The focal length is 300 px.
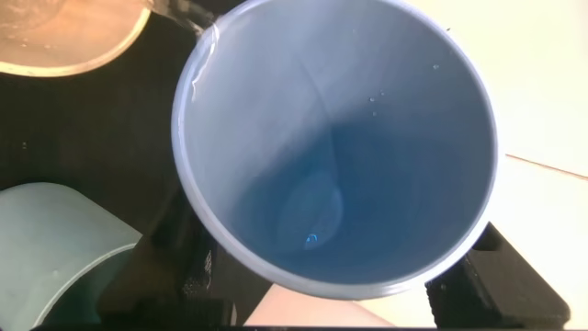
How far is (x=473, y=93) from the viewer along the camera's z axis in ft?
0.272

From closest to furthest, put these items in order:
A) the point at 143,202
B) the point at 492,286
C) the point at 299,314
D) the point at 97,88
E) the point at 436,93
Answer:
the point at 492,286 → the point at 436,93 → the point at 97,88 → the point at 143,202 → the point at 299,314

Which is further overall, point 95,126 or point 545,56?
point 545,56

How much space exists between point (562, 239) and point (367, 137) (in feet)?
1.293

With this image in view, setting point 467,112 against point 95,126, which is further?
point 95,126

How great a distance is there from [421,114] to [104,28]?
12.5cm

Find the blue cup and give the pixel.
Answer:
(335, 146)

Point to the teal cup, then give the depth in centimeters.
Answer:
(55, 253), 13.7 centimeters

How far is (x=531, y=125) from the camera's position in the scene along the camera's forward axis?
340 millimetres

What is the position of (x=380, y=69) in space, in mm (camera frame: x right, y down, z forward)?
(31, -34, 103)

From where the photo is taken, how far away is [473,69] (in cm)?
8.2

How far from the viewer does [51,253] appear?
0.137m

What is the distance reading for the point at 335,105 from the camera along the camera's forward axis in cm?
12.2

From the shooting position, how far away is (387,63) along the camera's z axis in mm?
101

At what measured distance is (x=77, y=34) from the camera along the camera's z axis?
0.122 m

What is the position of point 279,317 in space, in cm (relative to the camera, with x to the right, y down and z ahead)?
(-2.3, 28.9, 57.7)

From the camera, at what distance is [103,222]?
0.515ft

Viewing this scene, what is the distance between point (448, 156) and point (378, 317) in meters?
0.576

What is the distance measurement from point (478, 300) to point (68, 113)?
234 mm
